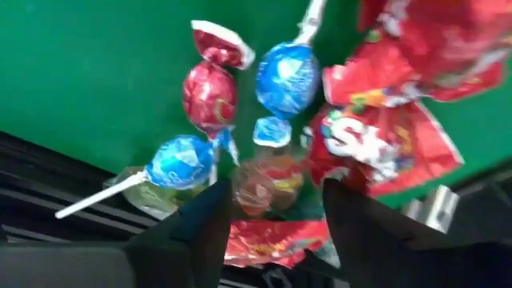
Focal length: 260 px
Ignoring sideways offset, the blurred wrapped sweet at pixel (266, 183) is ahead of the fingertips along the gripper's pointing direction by 0.6 centimetres.
